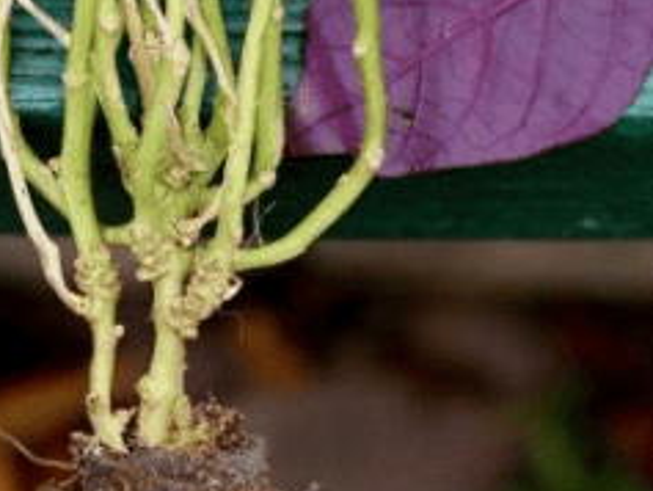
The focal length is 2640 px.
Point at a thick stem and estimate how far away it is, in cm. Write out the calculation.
Location: (166, 365)
Endpoints: (158, 445), (180, 252)
Size in the image = sqrt((180 - 158)^2 + (445 - 252)^2) = 194 px
Real size: about 3.1 cm
Distance = focal length * real size / size in the image = 2640 * 3.1 / 194 = 42.2 cm
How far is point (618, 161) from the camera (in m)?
0.450
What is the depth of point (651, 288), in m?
0.760
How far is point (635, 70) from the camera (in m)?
0.434
